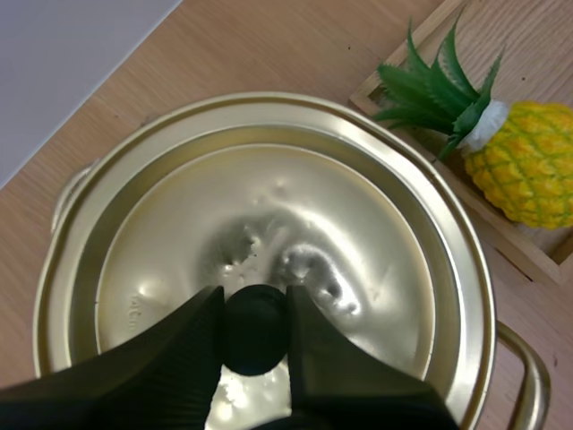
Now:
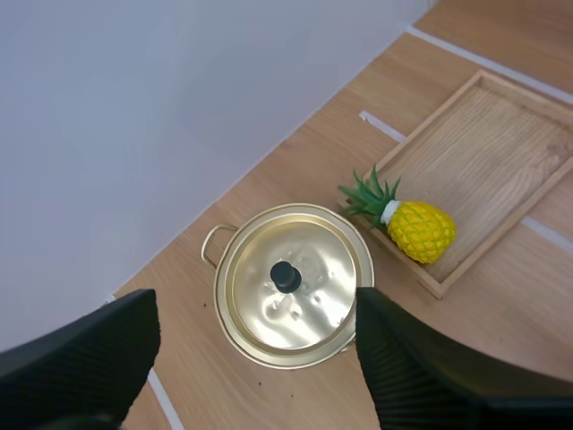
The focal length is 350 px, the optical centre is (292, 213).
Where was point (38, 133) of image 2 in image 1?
out of view
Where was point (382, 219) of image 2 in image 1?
[465, 143]
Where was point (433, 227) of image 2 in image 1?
out of view
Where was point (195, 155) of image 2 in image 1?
out of view
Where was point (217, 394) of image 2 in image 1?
out of view
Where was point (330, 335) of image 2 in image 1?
hidden
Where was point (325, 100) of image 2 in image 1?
out of view
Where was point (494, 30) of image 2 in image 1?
out of view
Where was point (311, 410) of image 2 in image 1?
out of view
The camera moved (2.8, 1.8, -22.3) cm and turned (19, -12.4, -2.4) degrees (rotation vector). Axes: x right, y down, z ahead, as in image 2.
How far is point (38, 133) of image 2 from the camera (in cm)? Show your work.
Same point in image 1: out of view, so can't triangulate
Depth by eye ~ 30.7 cm
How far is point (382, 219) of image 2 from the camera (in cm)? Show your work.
Same point in image 1: (465, 143)
Lens distortion: small
Corrected for the turn = (465, 143) rotated by (-19, 12.4, 2.4) degrees = (571, 269)
Shift in x = 571 - 382 = 189 px
Pixels from centre = 571 - 292 = 279 px
Depth = (focal length * move right - pixels from centre * move ahead) / shift = (350 * 2.8 - 279 * (-22.3)) / 189 = (980 - (-6221.7)) / 189 = 7201.7 / 189 = 38.1 cm
